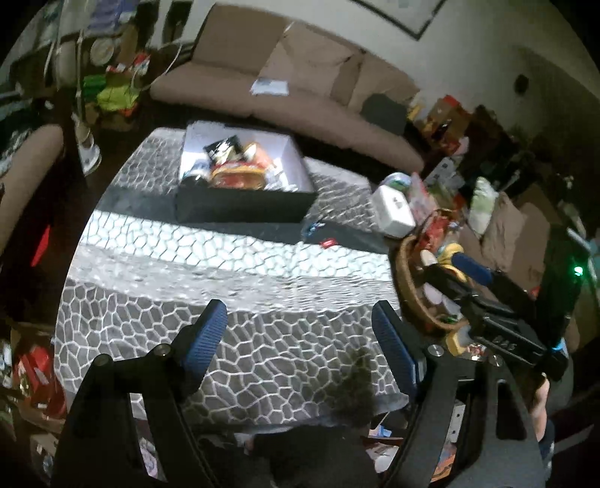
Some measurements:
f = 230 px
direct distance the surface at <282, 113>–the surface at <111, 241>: 1.055 m
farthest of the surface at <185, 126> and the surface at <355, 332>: The surface at <185, 126>
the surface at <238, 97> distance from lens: 1.042 m
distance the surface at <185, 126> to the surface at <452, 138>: 2.402 m
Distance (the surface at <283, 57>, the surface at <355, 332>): 1.636 m
